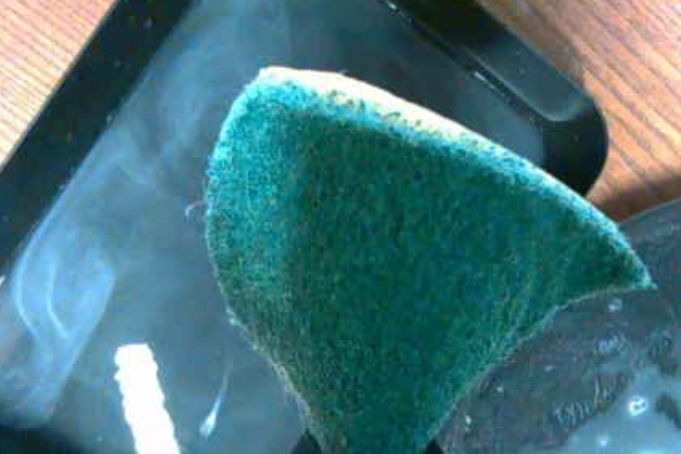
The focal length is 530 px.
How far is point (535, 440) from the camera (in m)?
0.270
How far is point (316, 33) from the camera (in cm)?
23.2
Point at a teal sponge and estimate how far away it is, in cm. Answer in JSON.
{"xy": [403, 247], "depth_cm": 6.9}
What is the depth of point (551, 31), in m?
0.249
